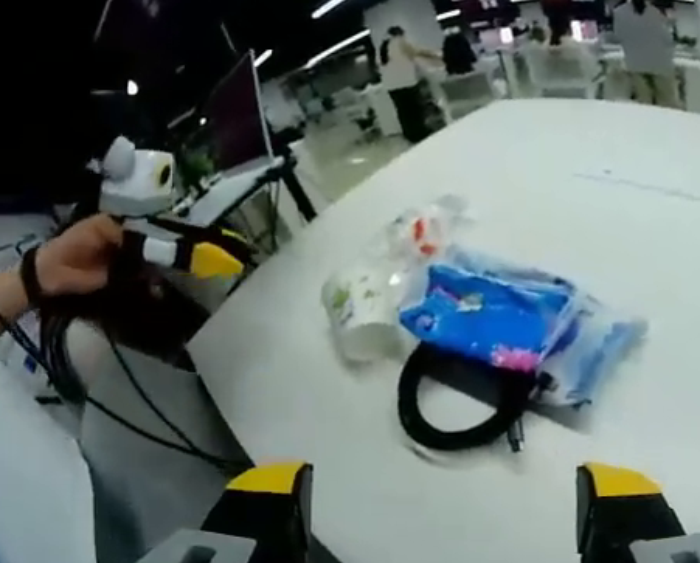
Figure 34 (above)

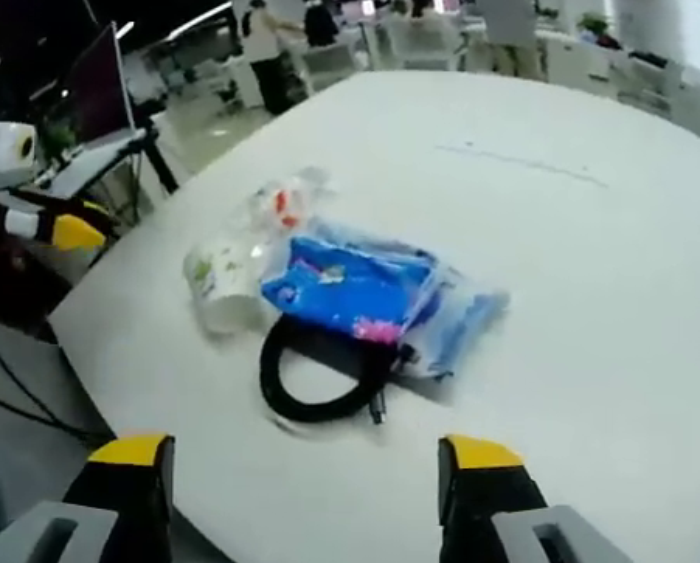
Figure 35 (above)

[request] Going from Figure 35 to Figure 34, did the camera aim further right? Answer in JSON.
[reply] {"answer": "no"}
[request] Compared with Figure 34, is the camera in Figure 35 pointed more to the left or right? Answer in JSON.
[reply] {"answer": "right"}
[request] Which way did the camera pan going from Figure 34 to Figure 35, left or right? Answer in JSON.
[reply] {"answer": "right"}
